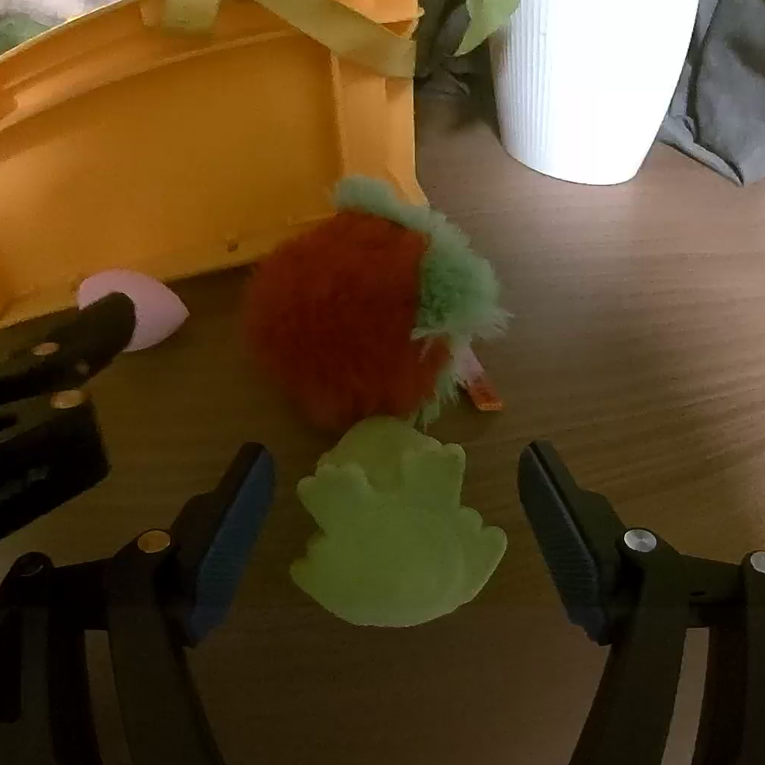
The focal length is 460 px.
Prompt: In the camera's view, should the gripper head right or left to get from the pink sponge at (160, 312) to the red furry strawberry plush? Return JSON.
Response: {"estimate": "right"}

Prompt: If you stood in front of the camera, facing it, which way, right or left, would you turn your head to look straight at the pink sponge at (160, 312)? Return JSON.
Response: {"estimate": "right"}

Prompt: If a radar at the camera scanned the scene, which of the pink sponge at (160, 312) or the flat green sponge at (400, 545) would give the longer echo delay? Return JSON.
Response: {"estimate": "the pink sponge"}

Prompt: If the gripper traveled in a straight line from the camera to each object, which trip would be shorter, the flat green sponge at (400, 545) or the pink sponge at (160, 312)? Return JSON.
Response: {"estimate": "the flat green sponge"}

